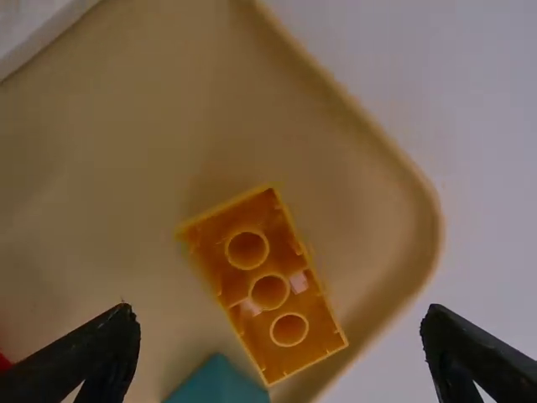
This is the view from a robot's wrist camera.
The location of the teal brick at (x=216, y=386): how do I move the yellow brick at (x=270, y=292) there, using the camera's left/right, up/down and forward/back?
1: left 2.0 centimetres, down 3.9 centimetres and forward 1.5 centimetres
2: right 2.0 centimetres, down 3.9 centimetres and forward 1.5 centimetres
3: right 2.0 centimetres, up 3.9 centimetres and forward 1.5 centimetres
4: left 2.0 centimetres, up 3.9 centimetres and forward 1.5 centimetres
1

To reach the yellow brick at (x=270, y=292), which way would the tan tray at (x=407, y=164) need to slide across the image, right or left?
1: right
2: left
2

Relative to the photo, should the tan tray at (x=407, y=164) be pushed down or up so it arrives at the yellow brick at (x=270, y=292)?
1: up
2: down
2

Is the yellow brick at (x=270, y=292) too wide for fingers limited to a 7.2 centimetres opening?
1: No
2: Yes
1

